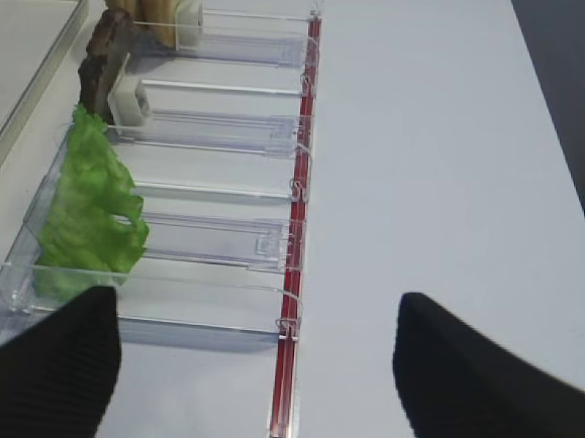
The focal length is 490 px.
Question: on the wrist cam picture how far up or down is the red strip seen at <286, 358> from where the fingers aim
[1] 0.12 meters down [2] 0.12 meters up
Answer: [1]

Question: Would you say the red strip seen at <286, 358> is left or right of the gripper?
[1] left [2] right
Answer: [2]

Question: How much approach distance remains between the fingertips and the red strip seen at <286, 358>?
[1] 0.29 meters [2] 0.13 meters
Answer: [2]

